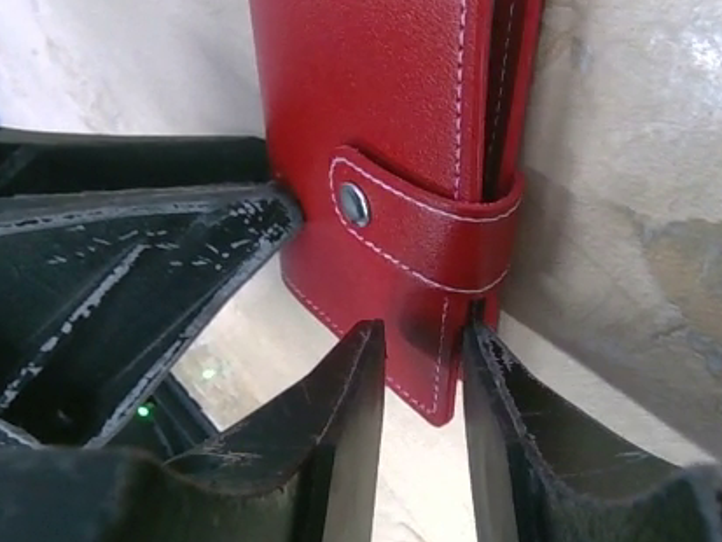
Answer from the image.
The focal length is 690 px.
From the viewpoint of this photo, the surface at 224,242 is 166 mm away.
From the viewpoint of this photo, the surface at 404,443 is 224 mm away.
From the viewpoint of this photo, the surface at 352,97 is 131 mm away.
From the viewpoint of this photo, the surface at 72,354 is 167 mm away.
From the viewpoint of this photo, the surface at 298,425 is 89 mm away.
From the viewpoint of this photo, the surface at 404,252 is 135 mm away.
